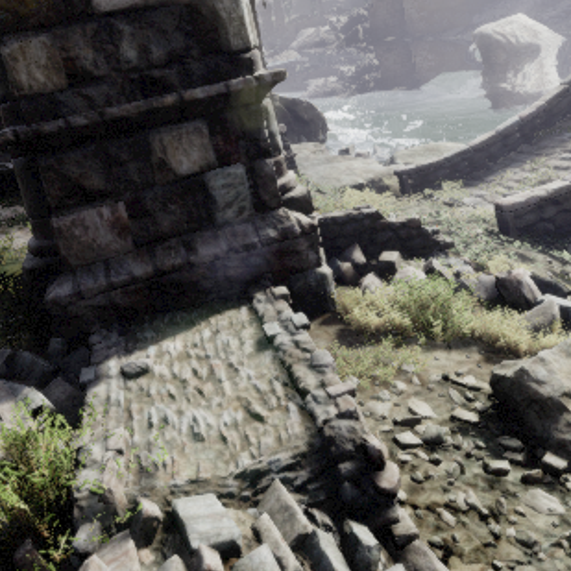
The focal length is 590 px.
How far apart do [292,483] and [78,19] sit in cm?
466

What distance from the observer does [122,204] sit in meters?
6.25

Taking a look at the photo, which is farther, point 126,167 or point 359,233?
point 359,233

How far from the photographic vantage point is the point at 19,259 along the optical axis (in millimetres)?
8082

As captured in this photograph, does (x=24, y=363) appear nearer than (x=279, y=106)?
Yes

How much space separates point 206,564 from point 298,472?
104 centimetres

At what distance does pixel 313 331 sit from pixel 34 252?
335 centimetres

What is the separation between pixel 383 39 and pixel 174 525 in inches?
2175

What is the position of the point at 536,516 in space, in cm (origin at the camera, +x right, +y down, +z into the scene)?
(162, 144, 435)

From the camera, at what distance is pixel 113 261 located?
6.41m

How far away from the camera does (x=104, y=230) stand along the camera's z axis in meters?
6.28

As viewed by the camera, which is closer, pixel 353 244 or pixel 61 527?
pixel 61 527

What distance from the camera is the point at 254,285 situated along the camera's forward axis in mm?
6748

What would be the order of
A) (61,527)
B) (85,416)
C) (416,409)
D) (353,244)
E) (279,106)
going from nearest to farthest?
(61,527)
(85,416)
(416,409)
(353,244)
(279,106)

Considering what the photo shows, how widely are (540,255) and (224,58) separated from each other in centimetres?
639

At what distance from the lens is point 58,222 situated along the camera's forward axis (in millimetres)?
6086

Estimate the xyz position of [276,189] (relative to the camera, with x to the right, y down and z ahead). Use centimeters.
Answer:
(-12, -114, 675)

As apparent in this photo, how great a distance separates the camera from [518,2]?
42.0 meters

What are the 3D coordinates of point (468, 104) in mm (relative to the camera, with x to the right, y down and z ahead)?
(9560, -9598, 30412)

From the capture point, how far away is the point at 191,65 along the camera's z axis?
5991 mm

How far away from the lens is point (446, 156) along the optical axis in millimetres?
13785

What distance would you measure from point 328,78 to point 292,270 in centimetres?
4344

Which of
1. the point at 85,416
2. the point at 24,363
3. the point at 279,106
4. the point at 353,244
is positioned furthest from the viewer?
the point at 279,106
